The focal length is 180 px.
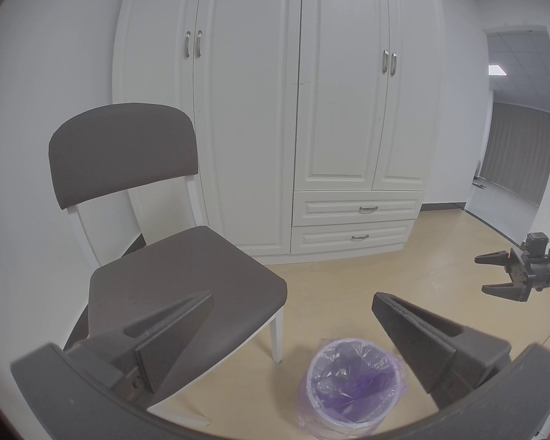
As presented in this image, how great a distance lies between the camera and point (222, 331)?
25.5 centimetres

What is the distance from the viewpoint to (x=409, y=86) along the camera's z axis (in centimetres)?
53.6

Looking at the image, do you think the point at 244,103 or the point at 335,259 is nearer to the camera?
the point at 244,103

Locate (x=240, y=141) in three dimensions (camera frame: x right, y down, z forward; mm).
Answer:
(-140, -308, 653)

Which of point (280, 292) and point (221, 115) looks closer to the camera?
point (280, 292)

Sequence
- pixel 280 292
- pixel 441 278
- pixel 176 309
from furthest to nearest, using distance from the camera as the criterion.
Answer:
pixel 441 278 → pixel 280 292 → pixel 176 309

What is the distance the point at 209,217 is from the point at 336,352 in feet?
2.38

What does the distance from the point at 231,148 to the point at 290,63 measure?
1.319 ft

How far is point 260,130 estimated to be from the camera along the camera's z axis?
63.6cm

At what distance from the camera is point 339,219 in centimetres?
86.0

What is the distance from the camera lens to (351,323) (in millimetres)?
658

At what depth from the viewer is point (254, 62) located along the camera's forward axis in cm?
50.2

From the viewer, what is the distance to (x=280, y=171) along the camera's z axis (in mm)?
725

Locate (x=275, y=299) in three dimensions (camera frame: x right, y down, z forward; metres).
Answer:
(0.000, 0.147, 0.313)

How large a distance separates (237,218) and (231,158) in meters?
0.28

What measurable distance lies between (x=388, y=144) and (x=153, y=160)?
91.2 cm

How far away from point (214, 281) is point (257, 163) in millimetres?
506

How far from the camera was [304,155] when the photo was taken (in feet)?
2.29

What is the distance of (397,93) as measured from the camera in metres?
0.56

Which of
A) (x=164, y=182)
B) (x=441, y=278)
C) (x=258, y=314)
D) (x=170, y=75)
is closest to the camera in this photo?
(x=258, y=314)

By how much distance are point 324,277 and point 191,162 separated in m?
0.82

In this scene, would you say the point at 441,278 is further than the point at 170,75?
Yes

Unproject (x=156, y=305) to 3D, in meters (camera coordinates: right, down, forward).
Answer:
(-0.225, 0.161, 0.282)
